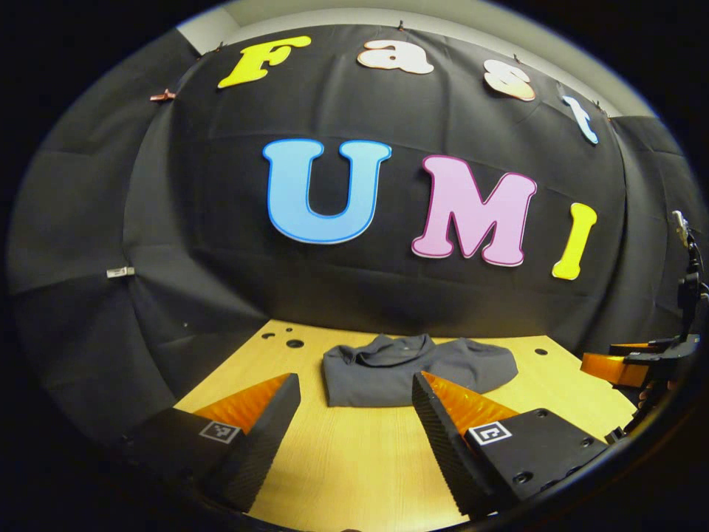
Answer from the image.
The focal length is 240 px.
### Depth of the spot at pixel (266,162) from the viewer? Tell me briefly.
About 56.2 centimeters.

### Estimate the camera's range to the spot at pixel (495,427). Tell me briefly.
It's roughly 6.1 centimeters from the lens.

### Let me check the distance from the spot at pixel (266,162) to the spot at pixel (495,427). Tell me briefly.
Just about 70.8 centimeters.

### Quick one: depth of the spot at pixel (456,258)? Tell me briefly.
61.3 centimeters, roughly.

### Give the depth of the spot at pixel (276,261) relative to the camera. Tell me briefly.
Maybe 66.4 centimeters.

